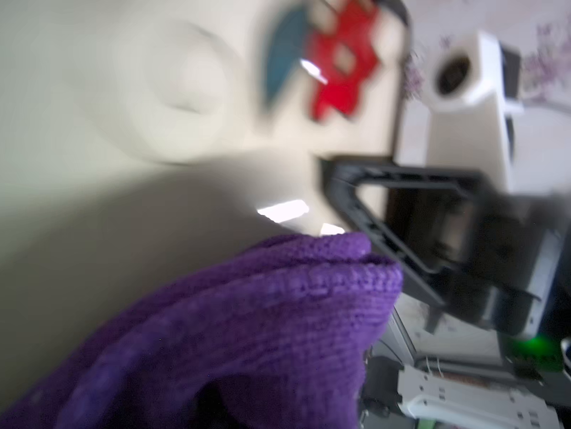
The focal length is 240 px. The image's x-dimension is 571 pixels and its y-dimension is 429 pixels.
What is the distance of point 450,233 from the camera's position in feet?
0.374

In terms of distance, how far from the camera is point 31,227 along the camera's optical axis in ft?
0.171

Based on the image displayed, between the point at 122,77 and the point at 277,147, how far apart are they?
50 millimetres

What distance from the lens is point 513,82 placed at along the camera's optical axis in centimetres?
12.9

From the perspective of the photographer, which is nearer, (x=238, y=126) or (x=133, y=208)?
(x=133, y=208)

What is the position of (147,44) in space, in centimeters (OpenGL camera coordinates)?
(-3.7, 4.3, -6.4)

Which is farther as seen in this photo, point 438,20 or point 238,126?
point 438,20

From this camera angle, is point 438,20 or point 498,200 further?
point 438,20

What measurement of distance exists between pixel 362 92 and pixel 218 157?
0.075 metres

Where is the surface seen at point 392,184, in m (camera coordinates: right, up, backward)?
(0.046, 0.012, -0.104)

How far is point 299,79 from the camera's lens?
0.092 metres

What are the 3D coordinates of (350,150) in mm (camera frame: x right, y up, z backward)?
(30, 28, -110)

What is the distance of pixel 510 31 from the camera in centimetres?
43.1

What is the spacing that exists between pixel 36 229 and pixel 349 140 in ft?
0.352

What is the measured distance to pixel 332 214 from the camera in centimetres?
10.8

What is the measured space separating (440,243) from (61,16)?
0.494 ft

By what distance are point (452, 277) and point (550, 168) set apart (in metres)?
0.574

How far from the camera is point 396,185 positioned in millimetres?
105

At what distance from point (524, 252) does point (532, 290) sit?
0.015 meters

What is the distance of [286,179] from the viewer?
0.310ft

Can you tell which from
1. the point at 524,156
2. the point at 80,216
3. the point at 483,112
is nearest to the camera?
the point at 80,216

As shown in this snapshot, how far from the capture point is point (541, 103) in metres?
0.441

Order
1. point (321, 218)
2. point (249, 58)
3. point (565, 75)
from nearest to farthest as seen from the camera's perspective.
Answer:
point (249, 58) → point (321, 218) → point (565, 75)
